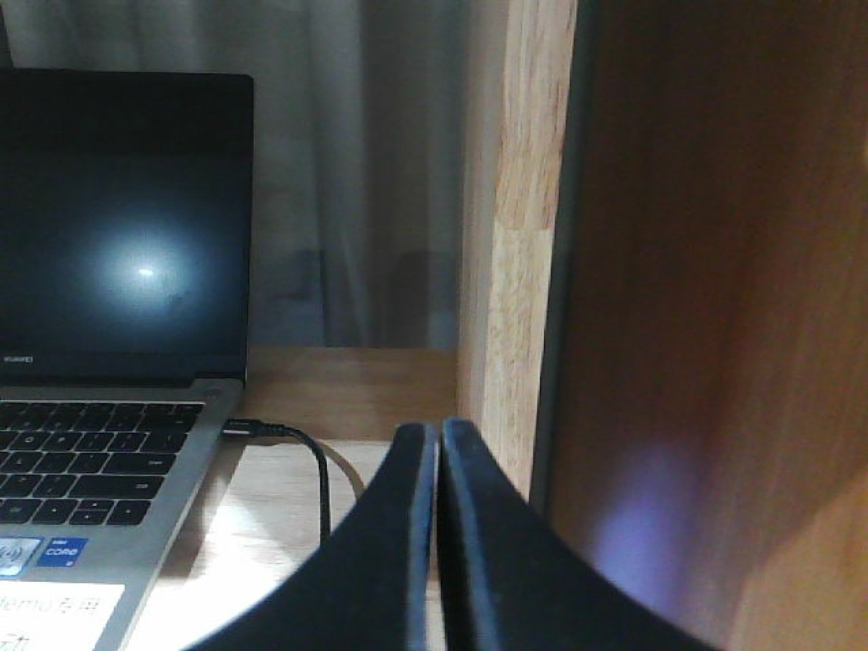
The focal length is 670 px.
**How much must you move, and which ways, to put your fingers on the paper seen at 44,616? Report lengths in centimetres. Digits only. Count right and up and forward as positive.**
[-16.4, -15.7, 12.1]

